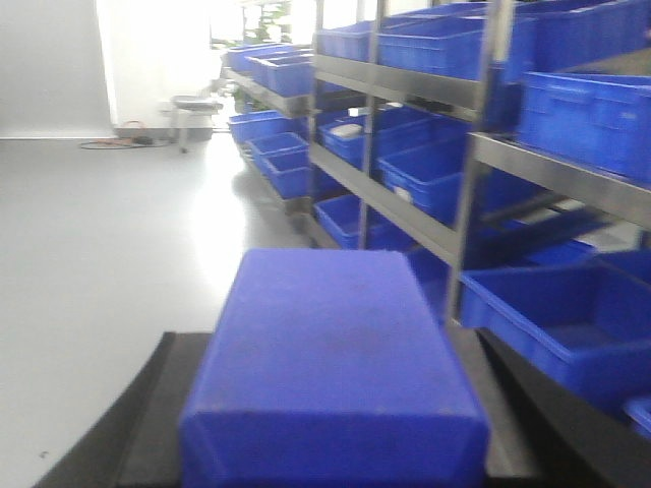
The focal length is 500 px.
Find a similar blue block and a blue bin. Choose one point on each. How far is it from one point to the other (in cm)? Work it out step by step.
Similar blue block: at (331, 381), depth ≈ 7.7 cm
Blue bin: at (591, 119), depth ≈ 95.9 cm
Offset across the image ≈ 55.2 cm
Depth offset = 95.9 - 7.7 = 88.2 cm
Straight-line distance = √(offset across the image² + depth offset²) = √(55.2² + 88.2²) = 104.0 cm
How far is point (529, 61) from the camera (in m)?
1.275
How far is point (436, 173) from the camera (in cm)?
177.4
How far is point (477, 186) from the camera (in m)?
1.235
